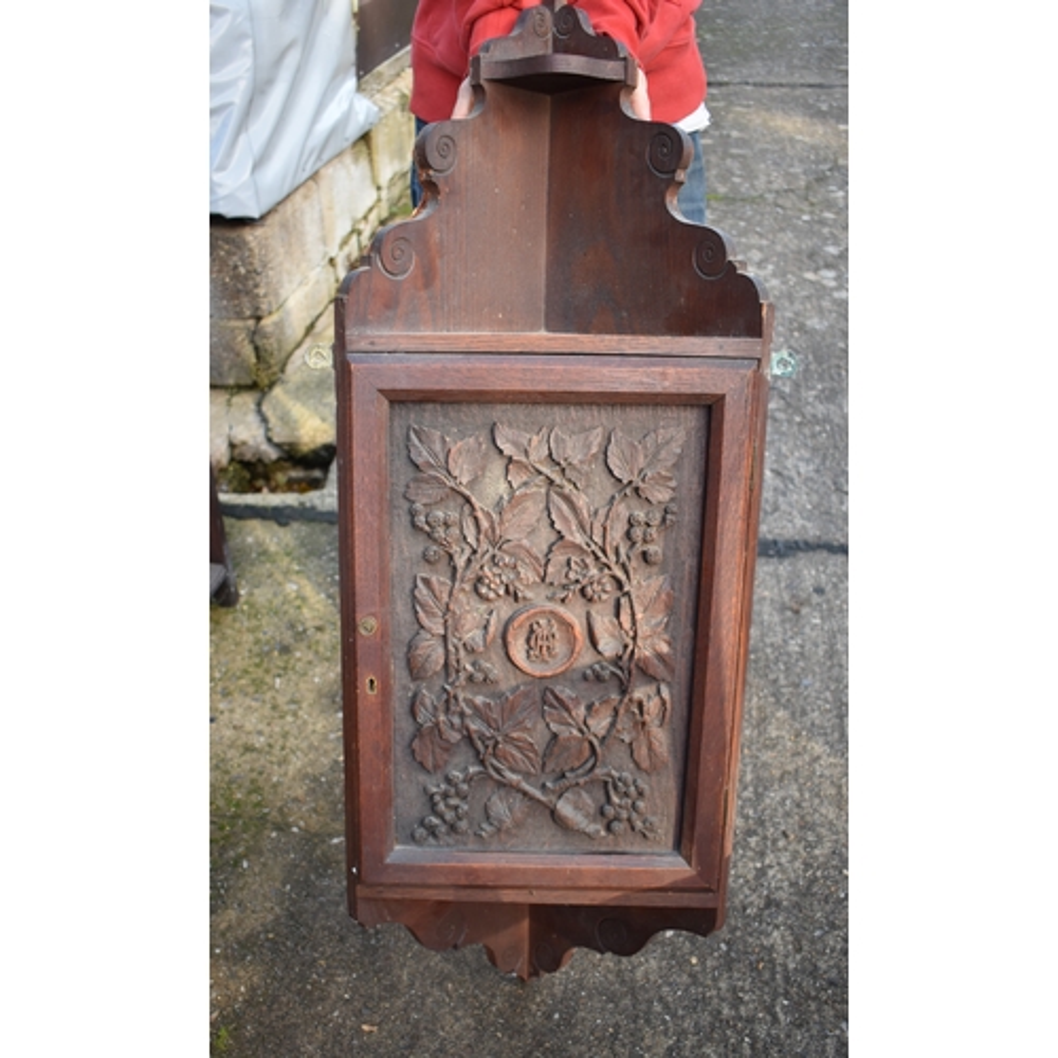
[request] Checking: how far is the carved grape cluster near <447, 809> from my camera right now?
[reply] About 1.92 m.
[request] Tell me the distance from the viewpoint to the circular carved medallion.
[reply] About 1.89 m.
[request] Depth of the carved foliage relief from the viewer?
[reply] About 1.89 m.
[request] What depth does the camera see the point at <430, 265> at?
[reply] About 1.85 m.
